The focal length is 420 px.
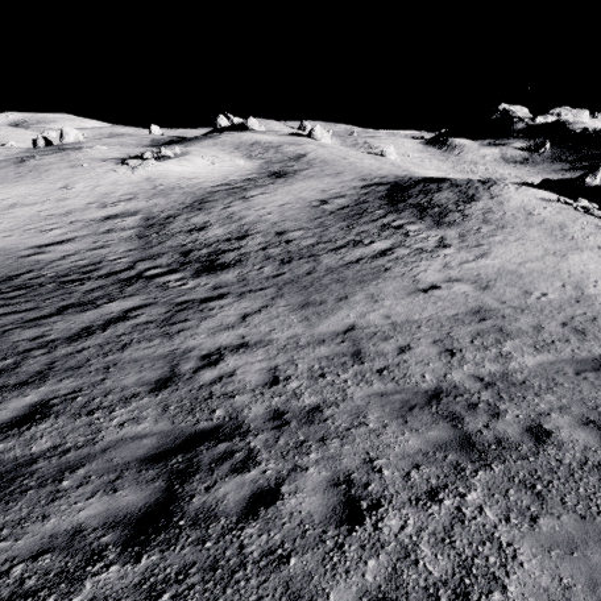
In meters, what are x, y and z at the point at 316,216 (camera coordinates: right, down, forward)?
(1.15, -5.20, 27.08)

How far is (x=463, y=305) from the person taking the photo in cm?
1273

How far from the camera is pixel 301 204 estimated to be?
3028 cm

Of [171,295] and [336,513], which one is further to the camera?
[171,295]

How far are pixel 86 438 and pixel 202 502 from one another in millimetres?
2843

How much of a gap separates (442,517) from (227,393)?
4.71m

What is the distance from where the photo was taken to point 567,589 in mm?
3201

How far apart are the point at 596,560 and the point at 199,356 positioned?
8.16 m

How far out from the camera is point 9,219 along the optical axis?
28.9 meters

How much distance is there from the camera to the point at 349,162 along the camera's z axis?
52.7 meters

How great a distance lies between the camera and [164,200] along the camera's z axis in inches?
1313

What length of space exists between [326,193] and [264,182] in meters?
8.30

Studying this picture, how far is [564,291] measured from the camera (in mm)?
13624

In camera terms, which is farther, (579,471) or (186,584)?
(579,471)

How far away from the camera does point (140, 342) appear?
10917mm

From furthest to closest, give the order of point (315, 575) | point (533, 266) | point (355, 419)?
point (533, 266) > point (355, 419) > point (315, 575)

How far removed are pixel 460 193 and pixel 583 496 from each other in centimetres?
2757

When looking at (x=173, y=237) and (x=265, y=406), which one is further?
(x=173, y=237)

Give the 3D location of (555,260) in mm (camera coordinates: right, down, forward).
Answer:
(10699, -1696, 16764)

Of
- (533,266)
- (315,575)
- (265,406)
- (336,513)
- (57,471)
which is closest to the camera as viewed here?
(315,575)

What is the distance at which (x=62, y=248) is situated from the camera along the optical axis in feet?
75.8

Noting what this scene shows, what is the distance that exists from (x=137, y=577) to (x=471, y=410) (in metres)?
5.28

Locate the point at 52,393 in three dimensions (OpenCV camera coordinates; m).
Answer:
(-4.56, 1.76, 8.30)
